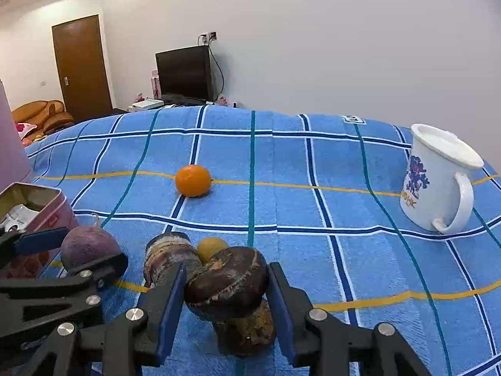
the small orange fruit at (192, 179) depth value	25.5 centimetres
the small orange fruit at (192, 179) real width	4.0 centimetres
